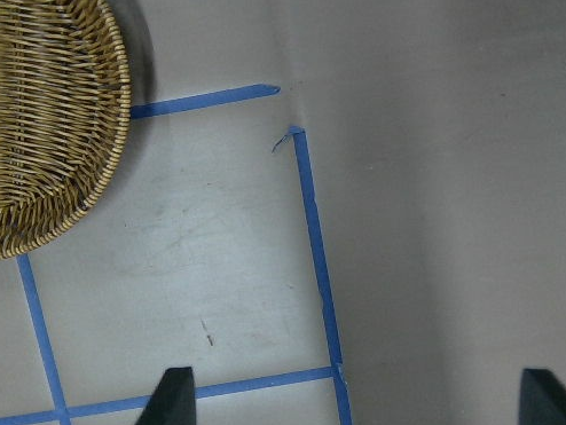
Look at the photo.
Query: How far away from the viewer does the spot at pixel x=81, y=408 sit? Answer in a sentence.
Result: The depth of the spot at pixel x=81, y=408 is 459 millimeters.
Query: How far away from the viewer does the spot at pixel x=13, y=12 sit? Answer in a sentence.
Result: The depth of the spot at pixel x=13, y=12 is 393 millimeters.
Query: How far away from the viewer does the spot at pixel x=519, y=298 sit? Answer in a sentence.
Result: The depth of the spot at pixel x=519, y=298 is 427 millimeters.
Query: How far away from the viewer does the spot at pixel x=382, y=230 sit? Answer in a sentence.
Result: The depth of the spot at pixel x=382, y=230 is 420 millimeters.
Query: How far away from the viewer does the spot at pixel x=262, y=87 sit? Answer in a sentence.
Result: The depth of the spot at pixel x=262, y=87 is 403 millimeters.
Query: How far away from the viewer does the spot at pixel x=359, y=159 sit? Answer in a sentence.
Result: The depth of the spot at pixel x=359, y=159 is 410 millimeters.
